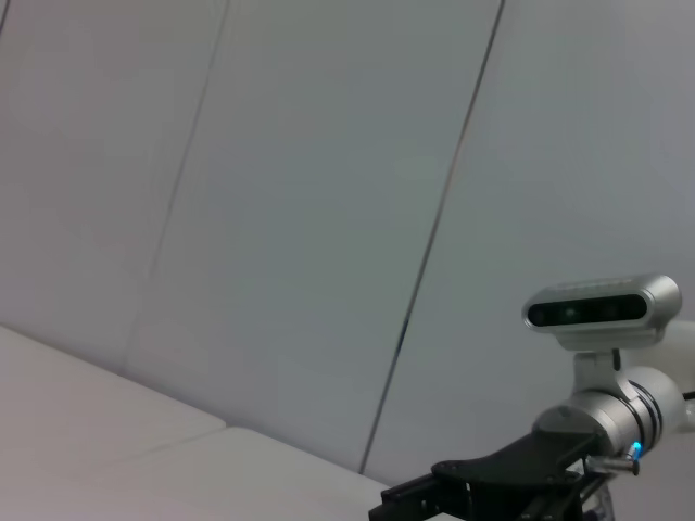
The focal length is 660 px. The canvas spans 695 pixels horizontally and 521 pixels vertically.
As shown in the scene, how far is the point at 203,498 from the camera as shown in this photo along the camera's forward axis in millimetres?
640

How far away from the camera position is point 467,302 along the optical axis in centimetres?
82.3

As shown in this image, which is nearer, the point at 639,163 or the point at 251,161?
the point at 639,163

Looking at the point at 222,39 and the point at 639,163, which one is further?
the point at 222,39

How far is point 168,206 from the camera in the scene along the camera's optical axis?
37.95 inches

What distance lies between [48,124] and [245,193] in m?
0.355

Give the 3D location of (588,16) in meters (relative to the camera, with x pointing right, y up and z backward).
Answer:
(0.295, 0.296, -0.795)

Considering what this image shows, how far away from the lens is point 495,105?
823mm

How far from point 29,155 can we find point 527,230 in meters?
0.757

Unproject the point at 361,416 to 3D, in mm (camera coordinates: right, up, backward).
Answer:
(27, -197, -860)

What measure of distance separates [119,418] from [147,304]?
21.5 centimetres

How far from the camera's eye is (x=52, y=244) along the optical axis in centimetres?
101.8

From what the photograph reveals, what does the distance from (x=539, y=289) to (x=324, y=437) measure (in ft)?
1.103

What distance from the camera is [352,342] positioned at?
86.9cm

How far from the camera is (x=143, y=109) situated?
3.232 ft

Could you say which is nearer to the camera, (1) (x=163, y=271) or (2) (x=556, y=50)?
(2) (x=556, y=50)

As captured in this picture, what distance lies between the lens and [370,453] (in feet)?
2.799

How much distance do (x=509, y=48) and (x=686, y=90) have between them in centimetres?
20.7

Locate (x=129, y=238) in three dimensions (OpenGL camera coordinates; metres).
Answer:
(-0.310, 0.040, -0.980)

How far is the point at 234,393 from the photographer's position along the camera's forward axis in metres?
0.916

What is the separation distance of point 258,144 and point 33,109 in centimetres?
39.0
